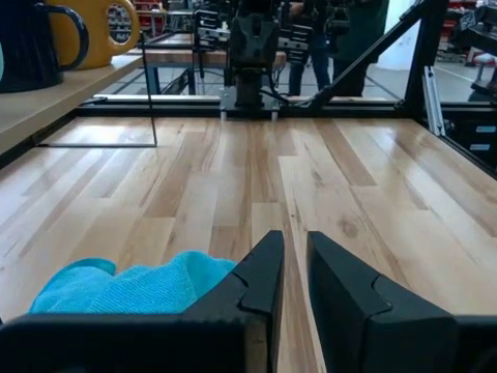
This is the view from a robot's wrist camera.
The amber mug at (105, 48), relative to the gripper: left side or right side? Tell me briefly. My answer: left.
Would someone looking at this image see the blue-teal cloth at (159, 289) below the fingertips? Yes.
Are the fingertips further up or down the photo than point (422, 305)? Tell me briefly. In the photo, the fingertips appear further up.
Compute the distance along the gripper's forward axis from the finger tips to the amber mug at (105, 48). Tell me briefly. 35.0 cm or so.
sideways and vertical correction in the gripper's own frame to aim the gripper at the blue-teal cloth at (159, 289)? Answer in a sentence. It's 8.2 cm to the left and 8.2 cm down in the gripper's frame.
